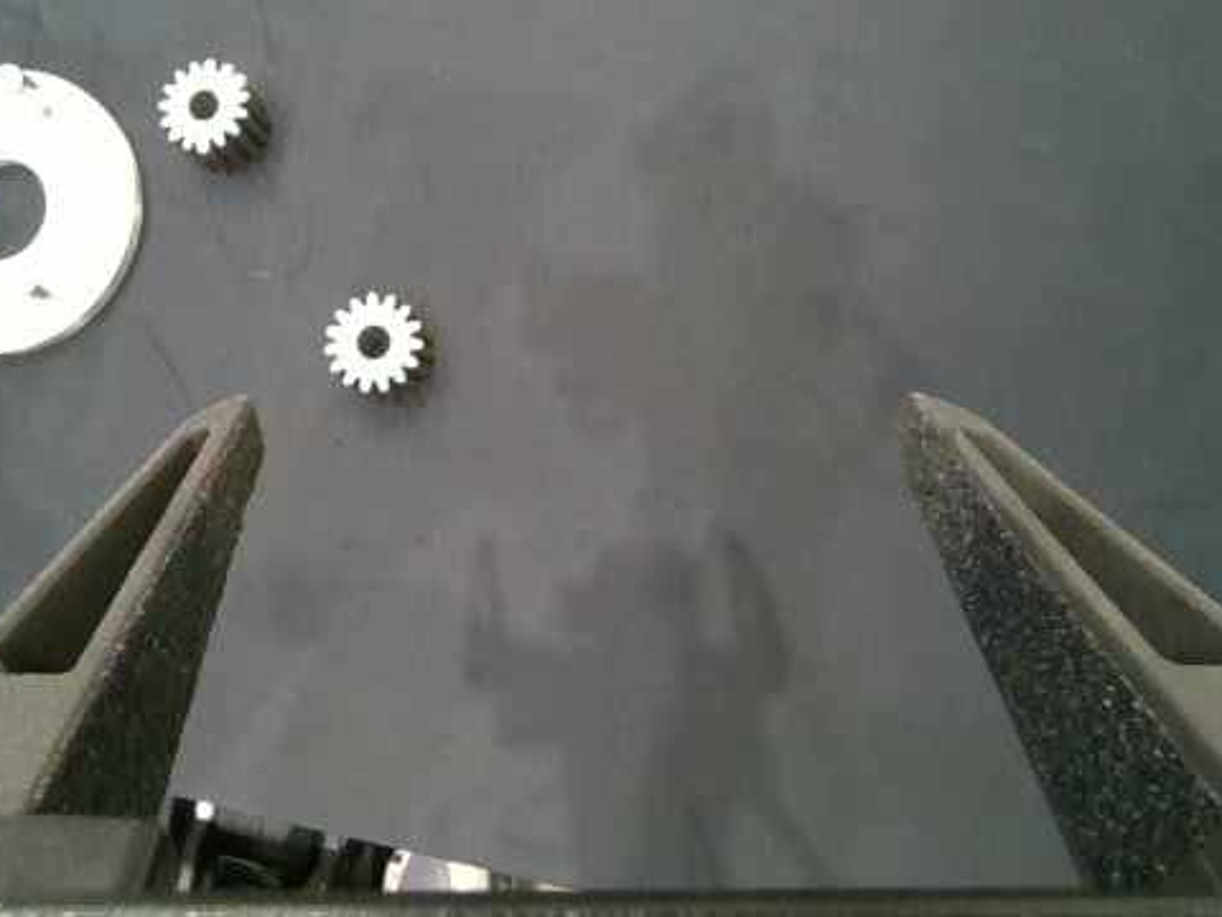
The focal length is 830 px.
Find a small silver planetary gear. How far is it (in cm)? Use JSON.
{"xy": [217, 118], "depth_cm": 35.9}
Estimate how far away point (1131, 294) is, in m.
0.329
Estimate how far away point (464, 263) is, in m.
0.366
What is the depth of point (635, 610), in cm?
34.4
